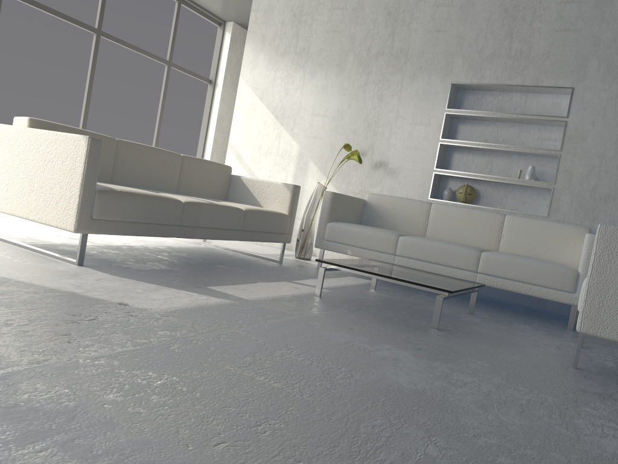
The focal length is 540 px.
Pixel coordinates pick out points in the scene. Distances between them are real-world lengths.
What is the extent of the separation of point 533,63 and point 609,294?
104 inches

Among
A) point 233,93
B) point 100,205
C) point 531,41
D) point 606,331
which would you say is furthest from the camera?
point 233,93

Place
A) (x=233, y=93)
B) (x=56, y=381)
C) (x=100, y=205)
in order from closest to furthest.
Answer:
(x=56, y=381) → (x=100, y=205) → (x=233, y=93)

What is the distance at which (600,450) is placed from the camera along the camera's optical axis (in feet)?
4.29

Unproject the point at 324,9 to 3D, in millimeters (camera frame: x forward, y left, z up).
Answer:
(5064, -151, 2099)

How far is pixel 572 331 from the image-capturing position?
3.19 meters

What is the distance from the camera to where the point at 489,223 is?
4.01 meters

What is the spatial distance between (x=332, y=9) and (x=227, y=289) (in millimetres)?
3472

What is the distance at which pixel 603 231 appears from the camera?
2.09 m

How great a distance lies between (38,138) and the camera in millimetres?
2553

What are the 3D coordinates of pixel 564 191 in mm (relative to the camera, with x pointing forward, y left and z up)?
(3996, -1908, 300)

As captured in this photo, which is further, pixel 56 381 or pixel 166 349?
pixel 166 349

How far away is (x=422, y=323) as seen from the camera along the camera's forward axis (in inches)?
101

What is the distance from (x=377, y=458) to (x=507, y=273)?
2578mm

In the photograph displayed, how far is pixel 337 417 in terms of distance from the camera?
47.9 inches

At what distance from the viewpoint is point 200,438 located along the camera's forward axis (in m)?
0.99

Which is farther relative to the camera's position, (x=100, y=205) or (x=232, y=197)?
(x=232, y=197)

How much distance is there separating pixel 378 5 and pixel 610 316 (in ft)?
11.9

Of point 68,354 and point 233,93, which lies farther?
point 233,93

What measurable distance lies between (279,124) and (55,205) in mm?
3067

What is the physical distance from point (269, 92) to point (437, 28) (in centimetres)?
172

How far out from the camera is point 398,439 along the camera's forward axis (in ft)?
3.79

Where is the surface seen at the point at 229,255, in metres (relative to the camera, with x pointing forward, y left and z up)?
(3.90, 0.58, -0.17)
